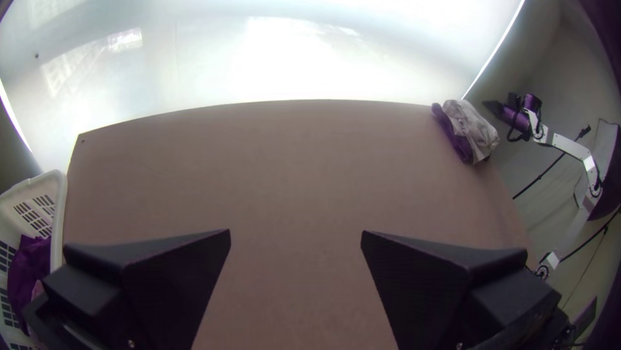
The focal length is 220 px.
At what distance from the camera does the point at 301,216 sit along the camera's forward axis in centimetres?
32.0

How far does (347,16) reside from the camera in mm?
471

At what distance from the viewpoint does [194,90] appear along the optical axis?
501 mm

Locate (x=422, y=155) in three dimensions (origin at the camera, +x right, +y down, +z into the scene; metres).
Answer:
(0.308, -0.056, 0.472)

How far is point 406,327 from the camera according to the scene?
62mm

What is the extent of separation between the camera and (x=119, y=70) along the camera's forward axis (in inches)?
14.20

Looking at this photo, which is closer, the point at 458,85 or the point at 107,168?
the point at 107,168

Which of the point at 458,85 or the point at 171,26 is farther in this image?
the point at 458,85

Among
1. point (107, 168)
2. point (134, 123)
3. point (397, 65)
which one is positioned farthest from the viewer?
point (397, 65)

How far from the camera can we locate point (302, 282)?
26.7 cm

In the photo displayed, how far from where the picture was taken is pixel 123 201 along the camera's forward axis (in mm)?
263

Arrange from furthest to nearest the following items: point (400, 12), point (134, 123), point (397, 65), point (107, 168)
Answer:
point (397, 65)
point (400, 12)
point (134, 123)
point (107, 168)

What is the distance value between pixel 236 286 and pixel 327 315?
12.2 cm

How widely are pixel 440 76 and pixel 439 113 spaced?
0.331m

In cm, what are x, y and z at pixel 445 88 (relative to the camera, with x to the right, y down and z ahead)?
(69.8, -42.0, 79.9)

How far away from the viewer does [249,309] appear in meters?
0.233

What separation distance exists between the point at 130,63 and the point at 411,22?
2.636ft

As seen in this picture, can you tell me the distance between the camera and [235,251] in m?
0.271

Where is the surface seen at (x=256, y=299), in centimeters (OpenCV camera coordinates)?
(-4.7, 14.7, 24.3)

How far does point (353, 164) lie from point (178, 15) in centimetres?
48.9

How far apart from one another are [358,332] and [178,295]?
27.3 cm

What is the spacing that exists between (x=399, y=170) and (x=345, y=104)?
0.206 metres

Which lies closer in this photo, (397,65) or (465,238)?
(465,238)
